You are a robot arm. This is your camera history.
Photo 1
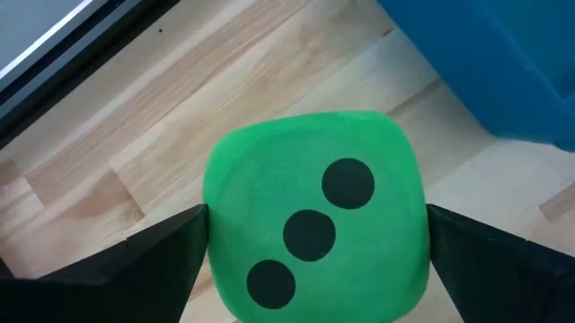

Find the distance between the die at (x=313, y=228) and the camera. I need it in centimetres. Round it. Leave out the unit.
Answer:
10
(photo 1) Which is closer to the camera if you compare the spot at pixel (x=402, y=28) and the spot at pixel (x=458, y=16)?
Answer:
spot at pixel (x=458, y=16)
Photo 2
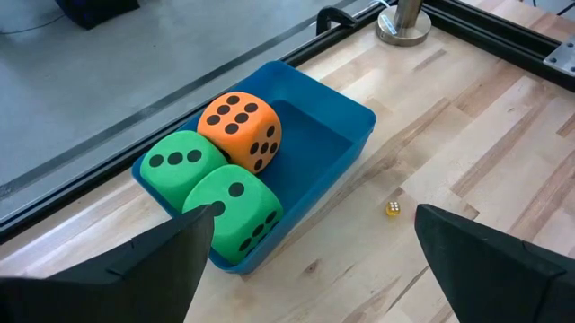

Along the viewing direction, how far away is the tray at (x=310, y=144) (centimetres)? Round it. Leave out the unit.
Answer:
42
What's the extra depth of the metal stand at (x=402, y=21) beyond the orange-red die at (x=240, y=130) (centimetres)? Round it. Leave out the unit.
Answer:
19
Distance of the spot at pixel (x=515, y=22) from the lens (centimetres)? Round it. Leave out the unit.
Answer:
53
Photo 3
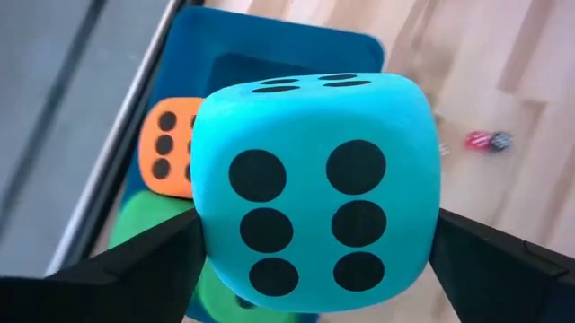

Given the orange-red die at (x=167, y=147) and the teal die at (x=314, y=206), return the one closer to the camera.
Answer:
teal die
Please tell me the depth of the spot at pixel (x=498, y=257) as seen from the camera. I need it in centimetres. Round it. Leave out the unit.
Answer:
7
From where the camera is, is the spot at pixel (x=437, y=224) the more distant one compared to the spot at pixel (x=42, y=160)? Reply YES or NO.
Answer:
NO
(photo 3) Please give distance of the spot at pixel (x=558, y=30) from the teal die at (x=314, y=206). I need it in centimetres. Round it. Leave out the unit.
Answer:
33
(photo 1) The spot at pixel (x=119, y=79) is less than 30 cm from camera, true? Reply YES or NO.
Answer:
YES
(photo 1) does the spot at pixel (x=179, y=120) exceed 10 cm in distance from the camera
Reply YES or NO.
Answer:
YES
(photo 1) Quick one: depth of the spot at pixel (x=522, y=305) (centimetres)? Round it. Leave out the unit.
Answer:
7
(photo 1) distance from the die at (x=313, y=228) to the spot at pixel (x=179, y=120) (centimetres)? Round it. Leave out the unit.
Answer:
13
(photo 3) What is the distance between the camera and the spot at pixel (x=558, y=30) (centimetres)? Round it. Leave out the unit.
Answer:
27
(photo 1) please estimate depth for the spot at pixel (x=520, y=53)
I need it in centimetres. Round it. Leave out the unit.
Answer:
10
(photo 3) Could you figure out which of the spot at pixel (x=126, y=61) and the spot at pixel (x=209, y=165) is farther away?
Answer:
spot at pixel (x=126, y=61)
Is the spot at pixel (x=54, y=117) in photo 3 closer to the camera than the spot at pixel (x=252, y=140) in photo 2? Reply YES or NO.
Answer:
NO
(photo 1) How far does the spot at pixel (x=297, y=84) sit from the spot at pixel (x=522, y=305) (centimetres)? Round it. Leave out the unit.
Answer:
15
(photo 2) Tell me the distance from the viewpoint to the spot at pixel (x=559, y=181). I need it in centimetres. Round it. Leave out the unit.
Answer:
37
